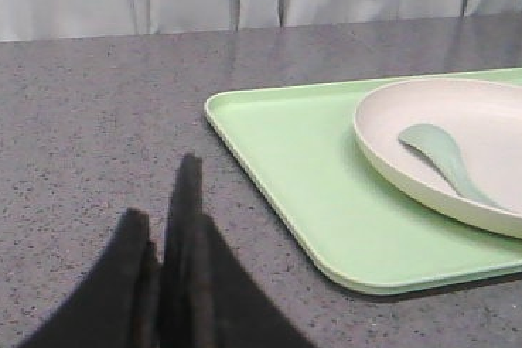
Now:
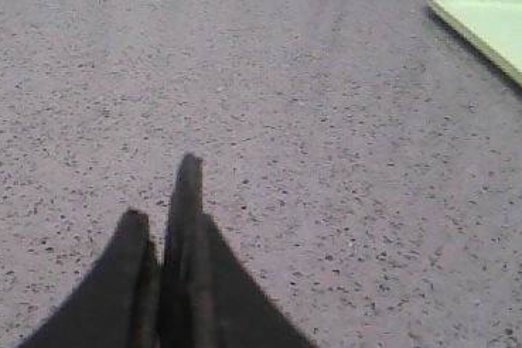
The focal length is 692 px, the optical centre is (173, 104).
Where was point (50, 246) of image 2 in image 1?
out of view
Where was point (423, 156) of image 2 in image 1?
hidden
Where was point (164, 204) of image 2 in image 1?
out of view
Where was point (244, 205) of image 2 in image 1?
out of view
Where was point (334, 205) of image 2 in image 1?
out of view
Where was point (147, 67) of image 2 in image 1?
out of view
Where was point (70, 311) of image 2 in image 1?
on the gripper
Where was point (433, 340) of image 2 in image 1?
out of view
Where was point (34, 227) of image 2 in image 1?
out of view
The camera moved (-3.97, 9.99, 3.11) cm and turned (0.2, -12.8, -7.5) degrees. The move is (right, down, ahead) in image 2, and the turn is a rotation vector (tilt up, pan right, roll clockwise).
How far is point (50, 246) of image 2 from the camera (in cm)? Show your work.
In image 1: out of view, so can't triangulate
Depth ≈ 24.6 cm
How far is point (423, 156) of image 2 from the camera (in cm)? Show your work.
In image 1: hidden, so can't triangulate
Depth ≈ 32.4 cm
